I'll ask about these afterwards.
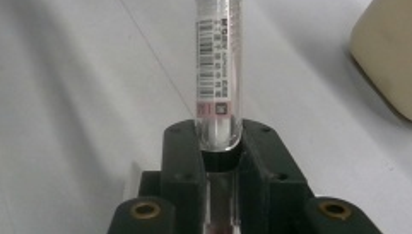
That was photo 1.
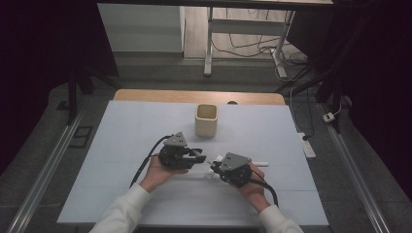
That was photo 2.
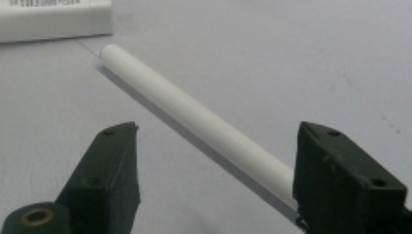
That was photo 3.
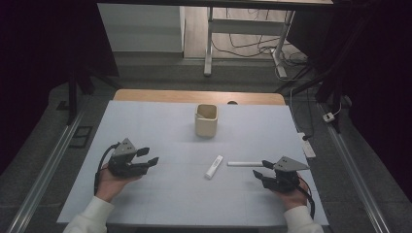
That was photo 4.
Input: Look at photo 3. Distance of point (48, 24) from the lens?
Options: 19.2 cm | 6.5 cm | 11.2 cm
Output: 19.2 cm
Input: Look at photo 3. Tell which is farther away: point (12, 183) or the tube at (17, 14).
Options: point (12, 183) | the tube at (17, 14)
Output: the tube at (17, 14)
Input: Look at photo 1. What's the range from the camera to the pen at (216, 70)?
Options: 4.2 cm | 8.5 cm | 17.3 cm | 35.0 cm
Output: 8.5 cm
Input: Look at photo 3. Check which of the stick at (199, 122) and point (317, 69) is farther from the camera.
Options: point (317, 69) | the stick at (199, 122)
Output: point (317, 69)
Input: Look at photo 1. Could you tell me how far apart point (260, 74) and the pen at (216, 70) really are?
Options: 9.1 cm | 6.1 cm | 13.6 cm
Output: 13.6 cm
